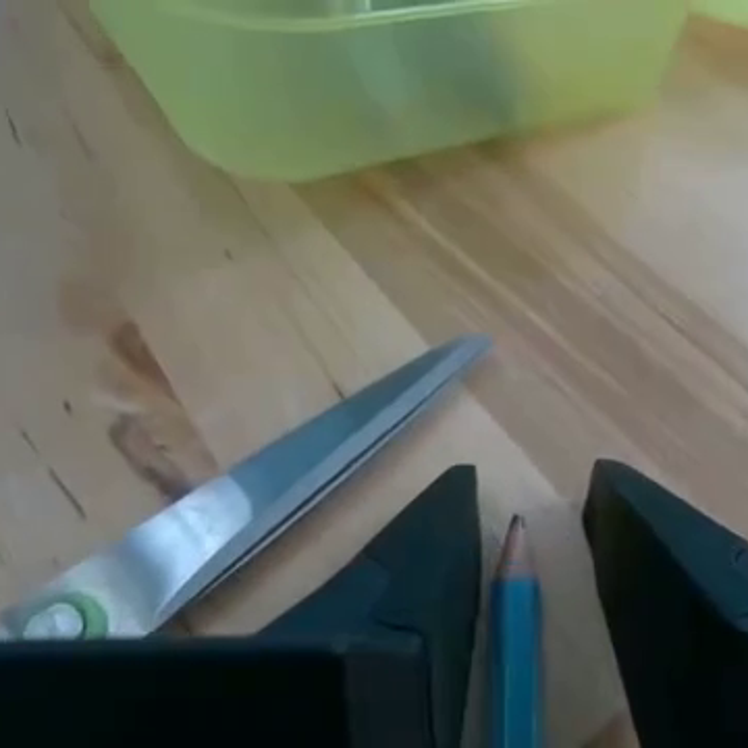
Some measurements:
### Distance between end-effector fingertips and the blue pencil (inches)? No need to be exact.
About 1 inch.

